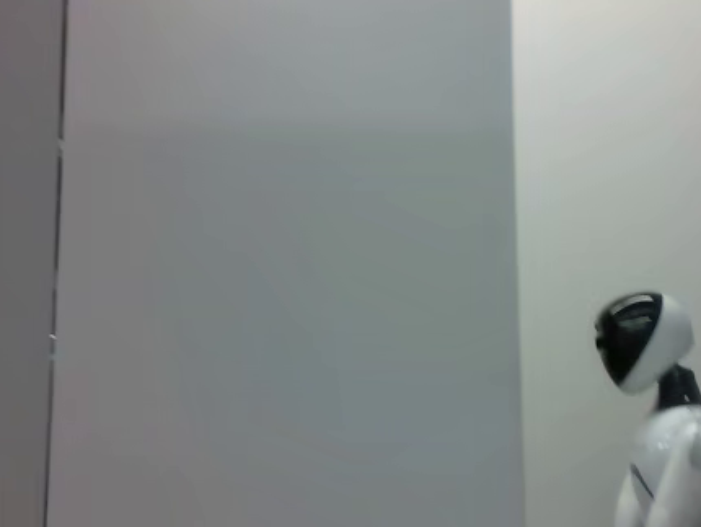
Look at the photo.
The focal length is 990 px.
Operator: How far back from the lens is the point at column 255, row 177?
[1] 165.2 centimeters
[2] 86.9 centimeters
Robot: 2
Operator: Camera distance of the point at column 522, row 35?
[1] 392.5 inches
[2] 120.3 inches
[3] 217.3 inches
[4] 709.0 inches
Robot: 2
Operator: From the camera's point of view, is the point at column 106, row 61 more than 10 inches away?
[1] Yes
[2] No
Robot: 1
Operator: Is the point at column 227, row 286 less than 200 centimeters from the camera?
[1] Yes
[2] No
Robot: 1
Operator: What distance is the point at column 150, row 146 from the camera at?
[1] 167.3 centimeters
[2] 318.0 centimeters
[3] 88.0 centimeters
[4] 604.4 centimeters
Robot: 3
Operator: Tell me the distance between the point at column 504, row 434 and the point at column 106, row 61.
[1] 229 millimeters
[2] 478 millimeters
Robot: 2
